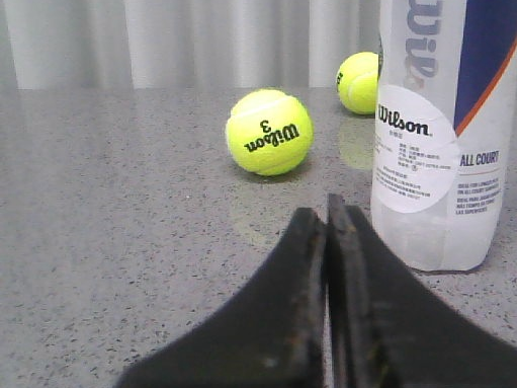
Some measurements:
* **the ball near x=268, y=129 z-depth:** 36.4 cm
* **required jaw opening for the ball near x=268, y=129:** 6.7 cm
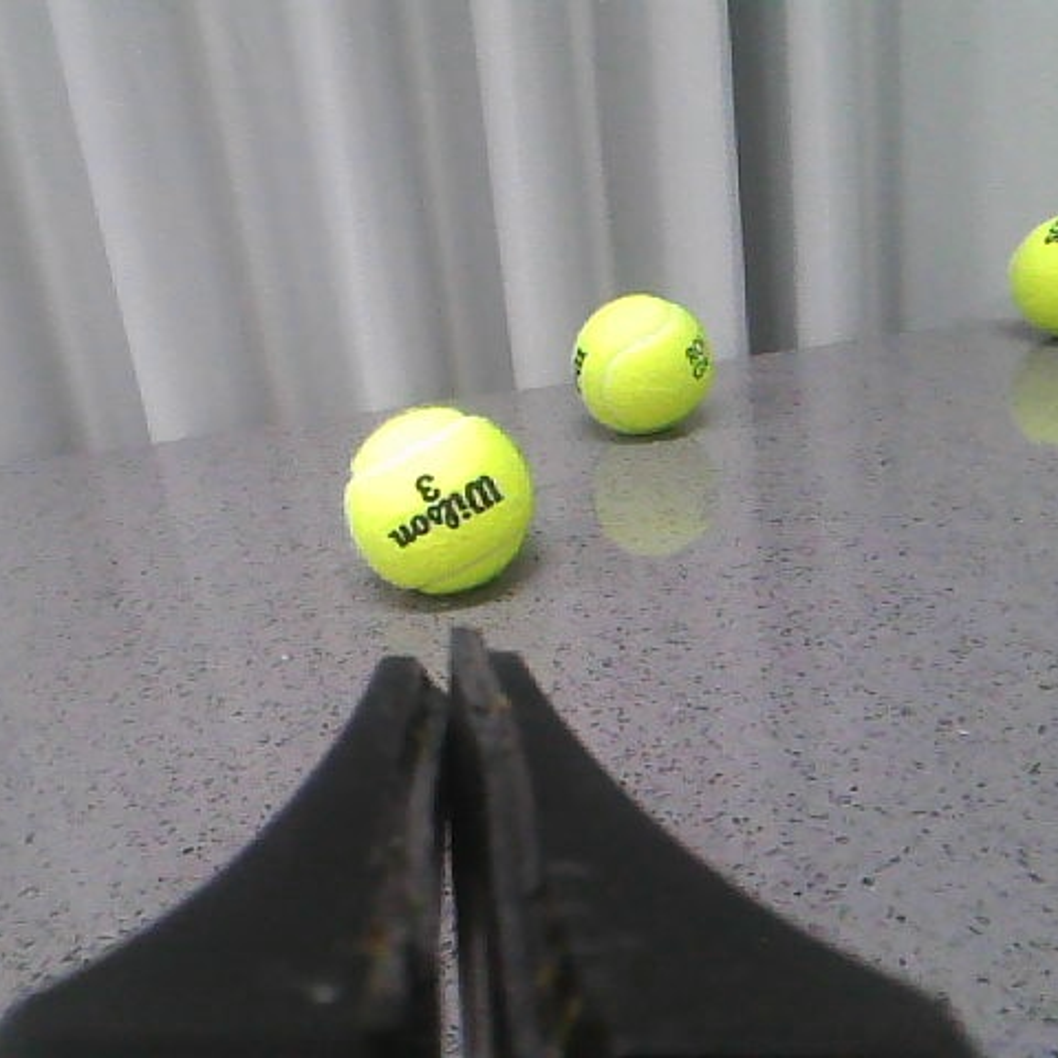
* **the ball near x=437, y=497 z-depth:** 36.5 cm
